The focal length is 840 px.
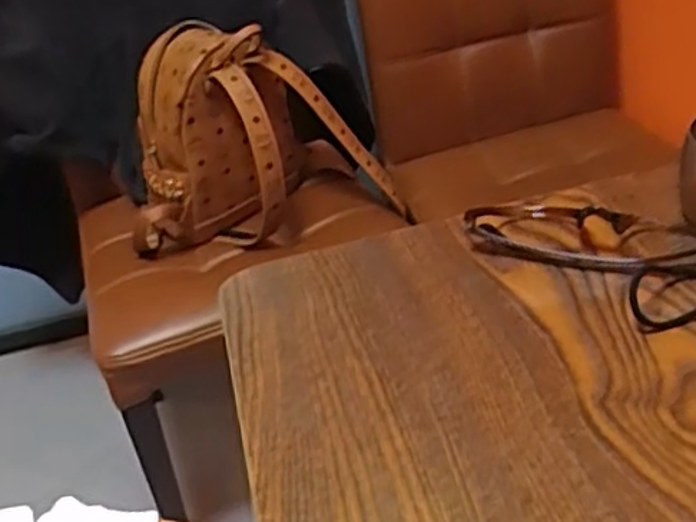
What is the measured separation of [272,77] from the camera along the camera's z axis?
45.03 inches

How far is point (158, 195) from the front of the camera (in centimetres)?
114.4

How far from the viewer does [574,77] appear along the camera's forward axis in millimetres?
1319

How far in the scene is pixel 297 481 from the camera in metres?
0.346

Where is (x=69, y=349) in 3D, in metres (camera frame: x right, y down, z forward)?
(-0.604, 0.192, 1.890)

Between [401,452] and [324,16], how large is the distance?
41.28 inches

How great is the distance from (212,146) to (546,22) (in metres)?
0.563

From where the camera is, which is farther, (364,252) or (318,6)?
(318,6)

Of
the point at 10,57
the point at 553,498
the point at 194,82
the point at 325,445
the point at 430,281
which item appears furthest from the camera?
the point at 10,57

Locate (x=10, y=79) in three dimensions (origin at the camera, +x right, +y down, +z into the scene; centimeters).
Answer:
(-49.5, -26.9, 126.3)

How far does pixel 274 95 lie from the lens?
1.188 meters

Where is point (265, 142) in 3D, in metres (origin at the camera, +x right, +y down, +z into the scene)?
(-0.104, -0.150, 1.064)

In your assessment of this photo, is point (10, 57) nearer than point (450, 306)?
No

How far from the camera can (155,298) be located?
1138 mm

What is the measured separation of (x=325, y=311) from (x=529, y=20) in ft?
3.243

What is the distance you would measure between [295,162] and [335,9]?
24.5 centimetres

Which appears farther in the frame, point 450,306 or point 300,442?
point 450,306

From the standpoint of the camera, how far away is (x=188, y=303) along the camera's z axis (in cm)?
114.1

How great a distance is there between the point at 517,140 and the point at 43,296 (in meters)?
1.126

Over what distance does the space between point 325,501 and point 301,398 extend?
6.5 cm

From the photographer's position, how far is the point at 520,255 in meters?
0.466

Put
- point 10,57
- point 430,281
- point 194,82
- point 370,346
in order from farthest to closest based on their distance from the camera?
point 10,57 > point 194,82 > point 430,281 > point 370,346

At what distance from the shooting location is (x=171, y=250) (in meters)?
1.196
